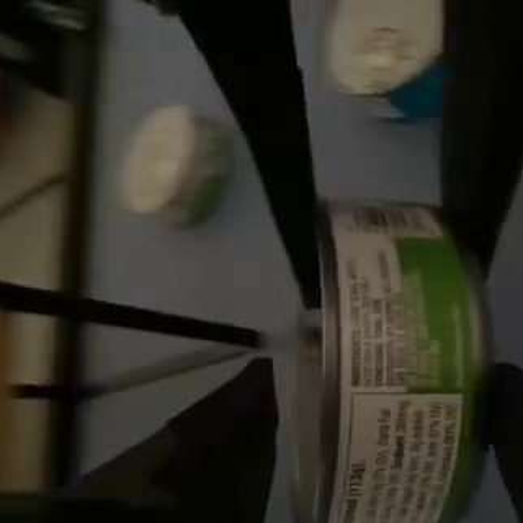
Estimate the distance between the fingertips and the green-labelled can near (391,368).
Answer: Roughly 1.3 cm.
